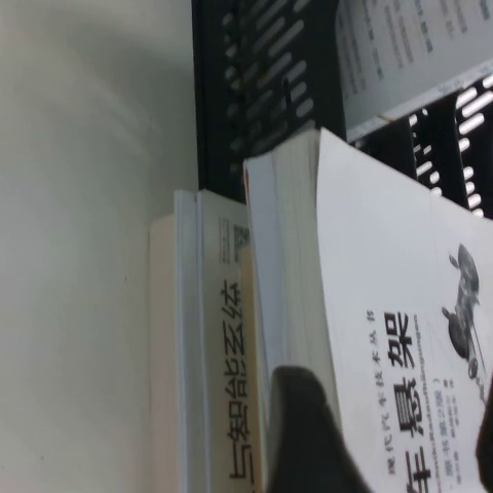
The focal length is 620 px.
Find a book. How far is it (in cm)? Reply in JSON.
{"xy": [202, 430], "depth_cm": 29.1}
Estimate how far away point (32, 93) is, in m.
0.322
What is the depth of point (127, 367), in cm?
32.3
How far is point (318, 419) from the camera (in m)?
0.089
